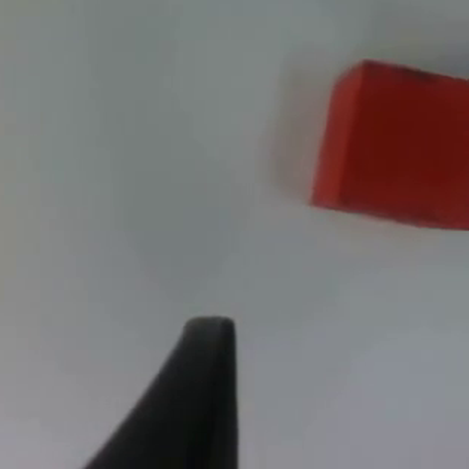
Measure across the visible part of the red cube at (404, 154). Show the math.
Actual size ≈ 5.0 cm
Endpoints: (392, 218), (420, 72)
Apparent size = √((420 − 392)² + (218 − 72)²) = 149 px
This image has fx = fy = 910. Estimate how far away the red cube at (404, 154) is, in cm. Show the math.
Distance = focal length × actual size / apparent size = 910 × 5.0 / 149 = 30.5 cm
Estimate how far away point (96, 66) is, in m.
0.35
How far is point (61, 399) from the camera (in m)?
0.33
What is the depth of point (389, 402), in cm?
34.5
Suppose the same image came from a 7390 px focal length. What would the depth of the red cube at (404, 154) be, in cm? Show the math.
Distance = focal length × actual size / apparent size = 7390 × 5.0 / 149 = 248.0 cm
